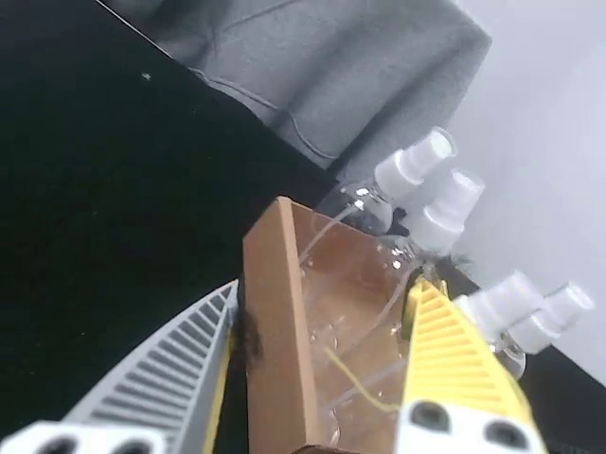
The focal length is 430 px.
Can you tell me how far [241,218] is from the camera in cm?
34.0

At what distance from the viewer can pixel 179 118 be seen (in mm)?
377

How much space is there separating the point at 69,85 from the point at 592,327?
0.863 meters

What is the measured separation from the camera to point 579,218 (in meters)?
0.807

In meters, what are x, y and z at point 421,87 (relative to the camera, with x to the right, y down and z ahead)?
(0.193, -0.204, 0.641)

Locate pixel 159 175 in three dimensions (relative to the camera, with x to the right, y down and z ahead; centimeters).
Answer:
(-9.7, -3.6, 31.6)

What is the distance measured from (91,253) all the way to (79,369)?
0.220 feet

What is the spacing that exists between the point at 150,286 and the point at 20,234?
0.071 meters

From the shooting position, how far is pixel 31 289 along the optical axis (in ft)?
0.683

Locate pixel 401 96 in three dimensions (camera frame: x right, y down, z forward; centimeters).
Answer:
(16.4, -19.4, 64.9)

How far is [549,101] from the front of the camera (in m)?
0.873

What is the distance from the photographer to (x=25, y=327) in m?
0.196

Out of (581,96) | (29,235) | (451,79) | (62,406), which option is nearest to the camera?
(62,406)

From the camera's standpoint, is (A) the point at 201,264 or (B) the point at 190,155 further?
(B) the point at 190,155

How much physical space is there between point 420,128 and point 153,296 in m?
0.553

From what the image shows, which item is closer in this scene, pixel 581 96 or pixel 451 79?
pixel 451 79

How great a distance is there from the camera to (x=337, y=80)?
63.4cm

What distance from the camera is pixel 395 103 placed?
0.656m

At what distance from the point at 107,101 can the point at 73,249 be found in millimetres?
149

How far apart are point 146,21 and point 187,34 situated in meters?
0.063

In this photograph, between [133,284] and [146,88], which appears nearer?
[133,284]

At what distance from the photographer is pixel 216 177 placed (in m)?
0.355

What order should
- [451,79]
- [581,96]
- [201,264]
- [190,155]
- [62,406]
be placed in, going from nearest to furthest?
[62,406], [201,264], [190,155], [451,79], [581,96]
